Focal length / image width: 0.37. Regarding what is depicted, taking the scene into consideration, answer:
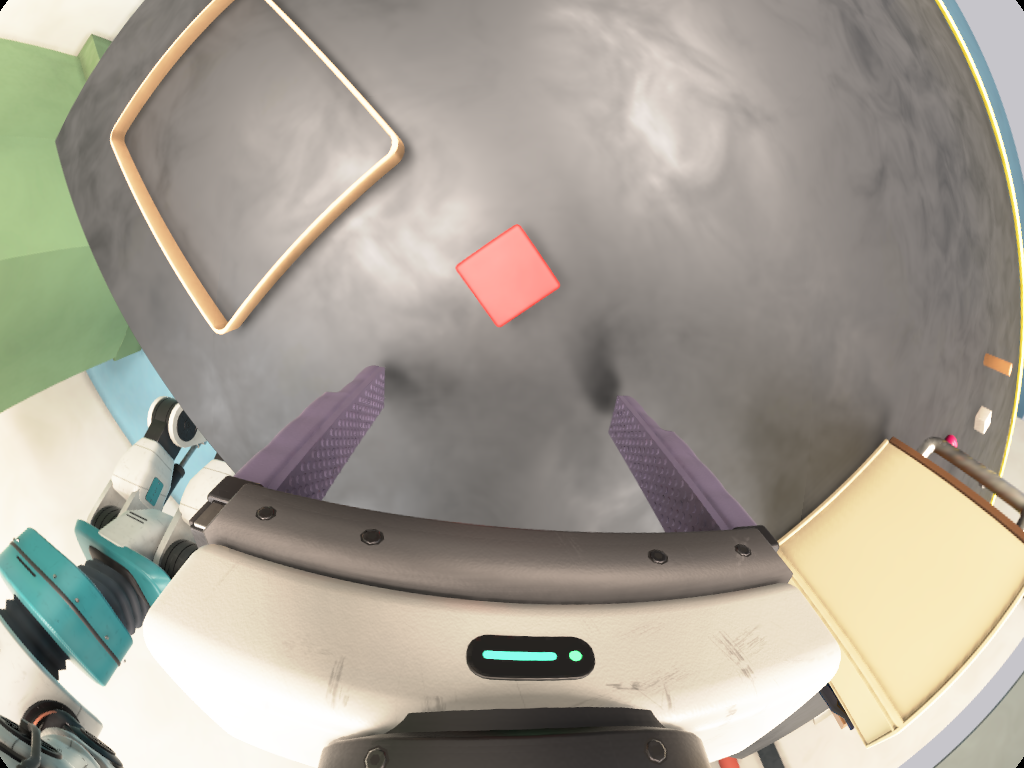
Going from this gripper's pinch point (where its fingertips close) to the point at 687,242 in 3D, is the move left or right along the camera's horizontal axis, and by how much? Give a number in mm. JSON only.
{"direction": "right", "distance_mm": 108}

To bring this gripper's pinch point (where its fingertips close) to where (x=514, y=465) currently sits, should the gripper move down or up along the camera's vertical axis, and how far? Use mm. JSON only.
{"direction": "down", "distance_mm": 42}

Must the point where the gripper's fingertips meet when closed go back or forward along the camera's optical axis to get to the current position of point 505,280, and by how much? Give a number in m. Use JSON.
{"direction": "back", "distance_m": 0.038}

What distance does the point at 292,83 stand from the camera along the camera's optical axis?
152 millimetres

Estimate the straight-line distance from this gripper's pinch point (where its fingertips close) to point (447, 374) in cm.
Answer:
3.5

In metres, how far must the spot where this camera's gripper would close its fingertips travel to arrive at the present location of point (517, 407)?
0.019

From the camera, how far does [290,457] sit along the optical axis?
0.103m

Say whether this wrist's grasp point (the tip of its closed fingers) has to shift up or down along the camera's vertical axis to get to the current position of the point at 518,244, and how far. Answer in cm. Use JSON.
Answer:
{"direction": "up", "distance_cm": 7.3}

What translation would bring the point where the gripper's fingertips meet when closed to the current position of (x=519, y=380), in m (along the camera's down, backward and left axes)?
(-0.012, -0.010, -0.011)

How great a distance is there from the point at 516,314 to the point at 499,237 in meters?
0.037

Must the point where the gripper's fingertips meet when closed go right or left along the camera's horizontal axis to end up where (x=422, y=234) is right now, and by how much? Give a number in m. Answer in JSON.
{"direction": "left", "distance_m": 0.041}

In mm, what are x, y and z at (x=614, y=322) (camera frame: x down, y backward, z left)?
(-35, -209, -58)

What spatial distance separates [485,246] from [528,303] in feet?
0.108

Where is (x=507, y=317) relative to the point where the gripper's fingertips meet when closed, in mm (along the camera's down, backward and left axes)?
(-41, 32, -4)

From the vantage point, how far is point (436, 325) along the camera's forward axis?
0.206 m

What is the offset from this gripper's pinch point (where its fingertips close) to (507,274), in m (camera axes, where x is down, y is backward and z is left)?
(-0.060, 0.038, -0.004)

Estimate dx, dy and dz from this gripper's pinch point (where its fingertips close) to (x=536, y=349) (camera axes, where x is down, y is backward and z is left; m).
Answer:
(-0.029, -0.005, -0.020)

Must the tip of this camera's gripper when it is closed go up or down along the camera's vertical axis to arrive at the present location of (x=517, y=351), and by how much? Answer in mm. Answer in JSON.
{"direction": "up", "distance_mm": 28}

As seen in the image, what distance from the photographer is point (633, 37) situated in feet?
0.495

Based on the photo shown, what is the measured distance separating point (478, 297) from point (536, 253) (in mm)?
34
